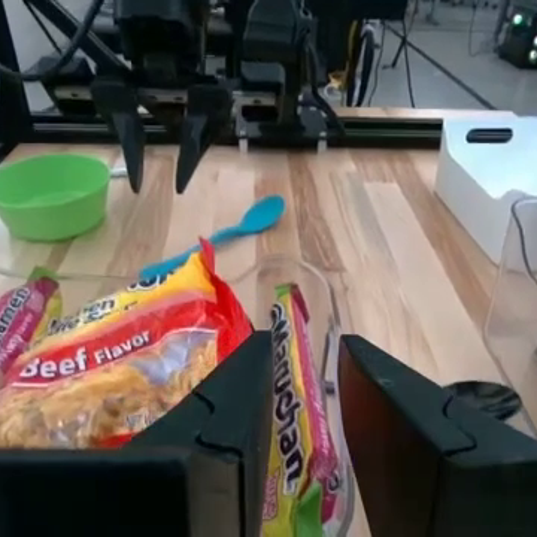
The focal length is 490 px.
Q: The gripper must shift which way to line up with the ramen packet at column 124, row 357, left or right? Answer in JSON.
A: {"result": "left"}
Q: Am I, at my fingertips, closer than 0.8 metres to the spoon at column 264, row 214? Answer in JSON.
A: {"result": true}
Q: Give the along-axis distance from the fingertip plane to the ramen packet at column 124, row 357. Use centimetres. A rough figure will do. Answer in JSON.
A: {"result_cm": 7}
